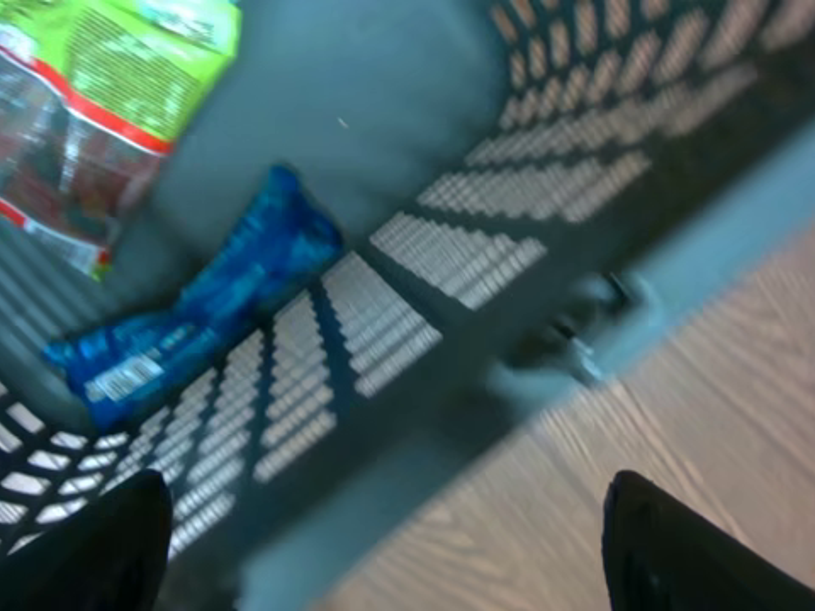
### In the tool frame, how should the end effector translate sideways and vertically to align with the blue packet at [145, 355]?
left: 0.130 meters; down: 0.087 meters

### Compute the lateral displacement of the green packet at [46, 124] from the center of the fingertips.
left: 0.170 meters

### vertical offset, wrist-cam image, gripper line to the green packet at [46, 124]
up: 0.033 meters

